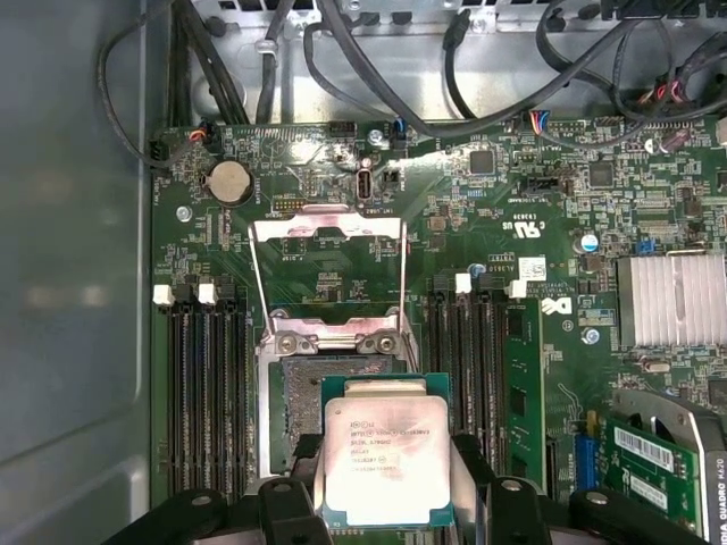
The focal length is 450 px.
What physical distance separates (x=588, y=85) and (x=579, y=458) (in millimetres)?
187

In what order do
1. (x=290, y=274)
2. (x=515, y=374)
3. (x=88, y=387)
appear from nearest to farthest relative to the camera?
(x=88, y=387) < (x=515, y=374) < (x=290, y=274)

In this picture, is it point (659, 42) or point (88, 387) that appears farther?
point (659, 42)

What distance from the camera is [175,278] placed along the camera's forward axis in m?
0.218

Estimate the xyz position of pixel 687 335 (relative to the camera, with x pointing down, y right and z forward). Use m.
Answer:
(0.026, 0.148, 0.201)

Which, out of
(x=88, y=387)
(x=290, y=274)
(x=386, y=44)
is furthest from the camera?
(x=386, y=44)

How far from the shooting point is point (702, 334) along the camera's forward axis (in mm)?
201

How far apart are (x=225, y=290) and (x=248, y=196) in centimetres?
4.8

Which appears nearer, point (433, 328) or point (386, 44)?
point (433, 328)

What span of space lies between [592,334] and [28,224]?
0.231 metres

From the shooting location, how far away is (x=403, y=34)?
0.781 ft

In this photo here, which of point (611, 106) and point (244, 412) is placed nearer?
point (244, 412)

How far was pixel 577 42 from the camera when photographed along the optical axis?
0.779ft

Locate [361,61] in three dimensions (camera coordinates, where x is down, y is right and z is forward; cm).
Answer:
(-8.1, 0.0, 16.9)

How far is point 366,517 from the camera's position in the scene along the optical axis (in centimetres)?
15.1

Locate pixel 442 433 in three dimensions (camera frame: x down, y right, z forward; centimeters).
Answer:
(5.3, 2.8, 15.4)

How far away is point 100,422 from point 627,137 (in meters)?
0.258

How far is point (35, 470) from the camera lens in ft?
0.474

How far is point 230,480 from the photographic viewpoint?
0.211 meters

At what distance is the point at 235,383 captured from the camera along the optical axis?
0.698 ft

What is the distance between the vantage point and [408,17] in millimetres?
237

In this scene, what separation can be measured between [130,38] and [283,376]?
0.560ft

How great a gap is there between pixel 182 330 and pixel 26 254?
8.2cm
